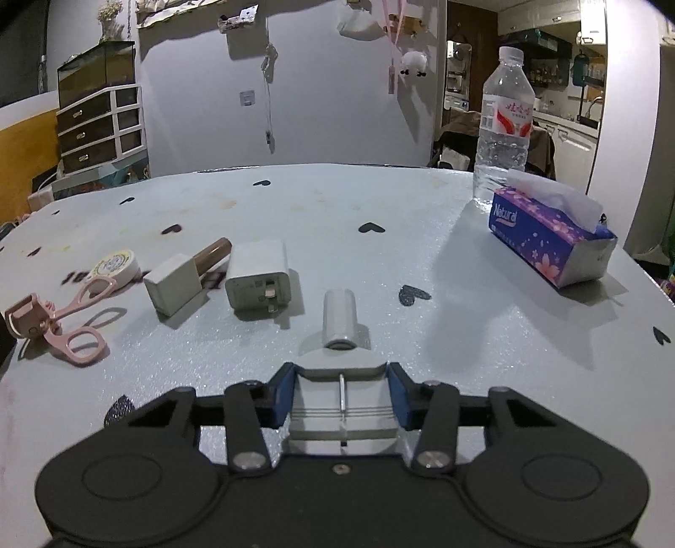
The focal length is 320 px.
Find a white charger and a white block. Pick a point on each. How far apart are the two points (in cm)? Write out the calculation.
White charger: at (259, 274), depth: about 19.9 cm
White block: at (173, 289), depth: about 20.1 cm
Difference across the image: about 6.8 cm
Depth difference = 20.1 - 19.9 = 0.2 cm
Distance = sqrt(difference across the image^2 + depth difference^2) = sqrt(6.8^2 + 0.2^2) = 6.8 cm
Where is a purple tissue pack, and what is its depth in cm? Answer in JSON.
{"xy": [548, 240], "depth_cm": 22.8}
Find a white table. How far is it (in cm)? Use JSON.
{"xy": [337, 210], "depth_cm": 35.0}
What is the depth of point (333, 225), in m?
0.32
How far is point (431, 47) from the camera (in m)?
0.76
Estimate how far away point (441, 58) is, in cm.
79.9
